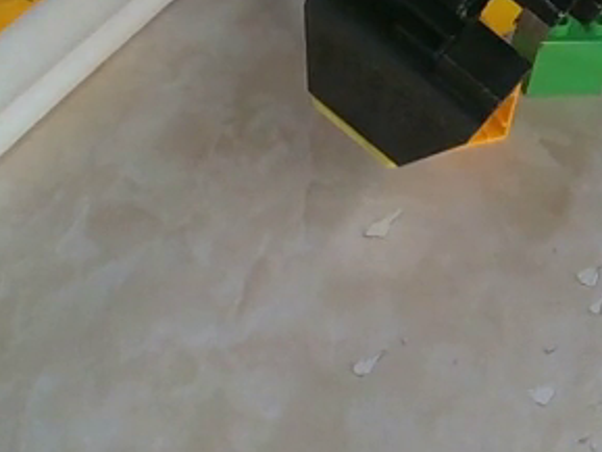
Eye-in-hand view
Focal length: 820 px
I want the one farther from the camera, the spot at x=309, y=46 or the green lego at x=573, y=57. the green lego at x=573, y=57
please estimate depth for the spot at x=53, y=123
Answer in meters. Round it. 0.31 m
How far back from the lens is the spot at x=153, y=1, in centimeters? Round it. 31 cm
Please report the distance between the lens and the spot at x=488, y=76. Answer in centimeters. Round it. 21 cm
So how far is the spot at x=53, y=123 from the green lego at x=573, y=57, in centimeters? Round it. 20 cm
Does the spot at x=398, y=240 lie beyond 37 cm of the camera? nope
